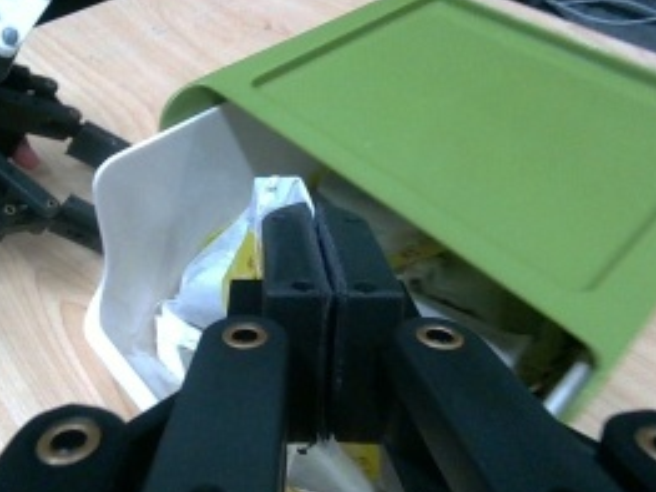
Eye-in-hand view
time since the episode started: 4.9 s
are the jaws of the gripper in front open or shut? shut, pressed together
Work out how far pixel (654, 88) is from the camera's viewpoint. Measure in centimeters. About 19.8 cm
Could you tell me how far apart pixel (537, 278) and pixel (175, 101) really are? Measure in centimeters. About 11.8 cm
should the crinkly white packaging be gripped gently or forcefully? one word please gently
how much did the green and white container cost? i can't tell its price from the photo.
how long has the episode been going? it's been going for 4.9 seconds.
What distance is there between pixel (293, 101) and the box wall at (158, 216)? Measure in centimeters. About 6.3 cm
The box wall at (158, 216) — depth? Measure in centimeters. About 19.0 cm
